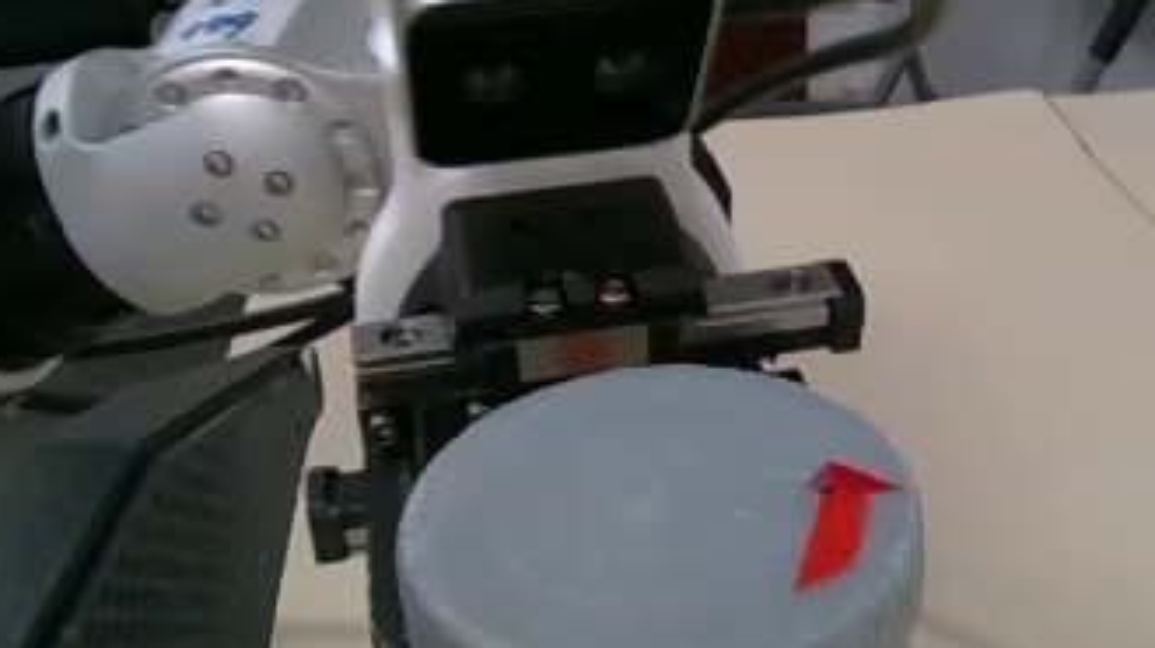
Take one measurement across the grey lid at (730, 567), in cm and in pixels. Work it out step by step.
Physical size ≈ 4.3 cm
Endpoints: (400, 567), (922, 567)
Size in the image = 922 - 400 = 522 px
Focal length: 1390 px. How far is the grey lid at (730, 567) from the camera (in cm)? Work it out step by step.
Depth = focal length · physical size / size in the image = 1390 · 4.3 / 522 = 11.5 cm
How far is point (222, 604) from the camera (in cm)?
8.2
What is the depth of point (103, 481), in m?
0.072
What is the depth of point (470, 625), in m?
0.109
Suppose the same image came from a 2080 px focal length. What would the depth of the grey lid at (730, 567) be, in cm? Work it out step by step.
Depth = focal length · physical size / size in the image = 2080 · 4.3 / 522 = 17.1 cm
